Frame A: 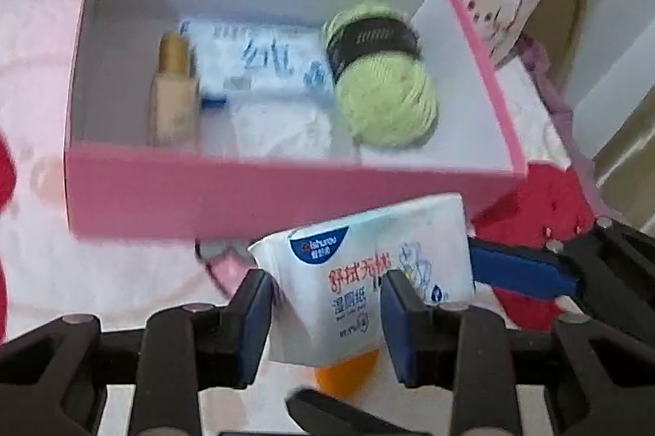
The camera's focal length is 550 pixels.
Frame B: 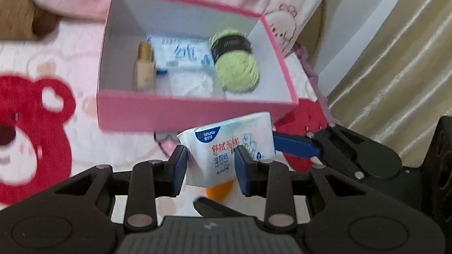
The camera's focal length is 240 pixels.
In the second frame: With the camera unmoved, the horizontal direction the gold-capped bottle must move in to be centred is right.
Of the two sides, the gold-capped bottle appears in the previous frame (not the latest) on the left.
